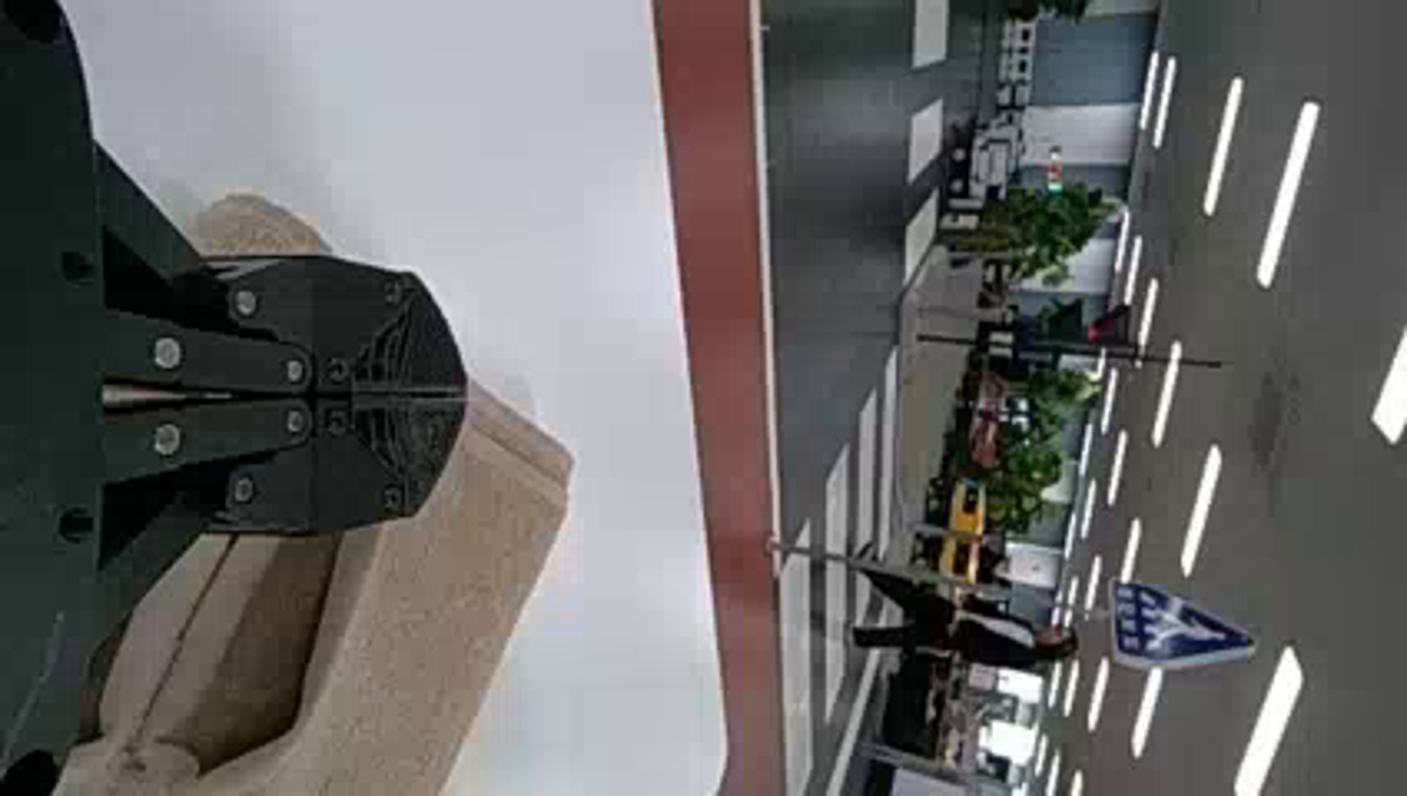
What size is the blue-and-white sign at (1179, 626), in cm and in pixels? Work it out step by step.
Physical size ≈ 44.8 cm
Edge pixels: (1113, 626), (1229, 626)
Size in the image = 1229 − 1113 = 116 px
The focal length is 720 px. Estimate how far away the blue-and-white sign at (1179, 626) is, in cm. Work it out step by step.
Depth = focal length × physical size ÷ size in the image = 720 × 44.8 ÷ 116 = 278.1 cm
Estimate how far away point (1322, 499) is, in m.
3.925
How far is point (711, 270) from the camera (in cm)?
271.3
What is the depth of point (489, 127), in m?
0.352
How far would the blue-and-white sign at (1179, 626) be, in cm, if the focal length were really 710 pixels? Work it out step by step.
Depth = focal length × physical size ÷ size in the image = 710 × 44.8 ÷ 116 = 274.2 cm
